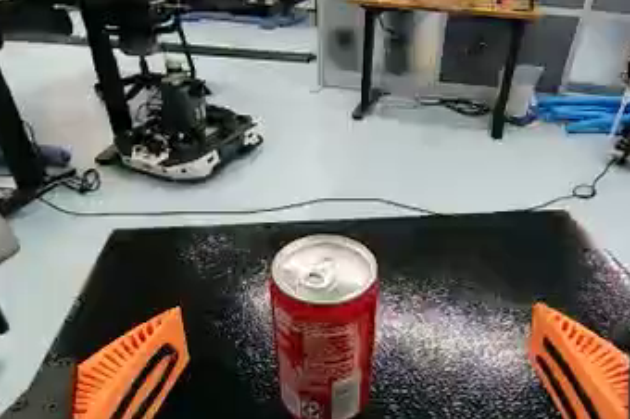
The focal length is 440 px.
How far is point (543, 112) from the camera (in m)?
2.96
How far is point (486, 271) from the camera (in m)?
0.39
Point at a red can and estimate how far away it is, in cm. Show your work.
Pixel: (327, 360)
Opposite edges: (273, 330), (375, 330)
Apparent size = 375 − 273 = 102 px
Actual size ≈ 5.2 cm
Distance = focal length × actual size ÷ apparent size = 440 × 5.2 ÷ 102 = 22.4 cm
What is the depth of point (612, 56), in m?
2.85
